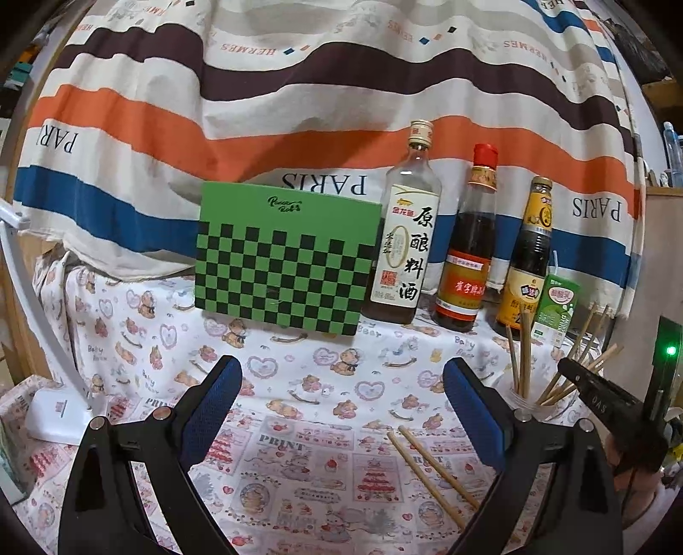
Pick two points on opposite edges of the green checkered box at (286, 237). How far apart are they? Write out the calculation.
Physical span ≈ 13.0 cm
Edges: (272, 324), (294, 189)
Span in pixels = √((294 - 272)² + (324 - 189)²) = 137 px
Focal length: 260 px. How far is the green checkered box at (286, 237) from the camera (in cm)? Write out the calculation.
Depth = focal length · physical span / span in pixels = 260 · 13.0 / 137 = 24.7 cm
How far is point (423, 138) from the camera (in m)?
0.266
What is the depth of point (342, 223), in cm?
22.8
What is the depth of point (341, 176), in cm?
35.7
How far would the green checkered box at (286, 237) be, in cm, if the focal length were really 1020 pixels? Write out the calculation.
Depth = focal length · physical span / span in pixels = 1020 · 13.0 / 137 = 96.8 cm
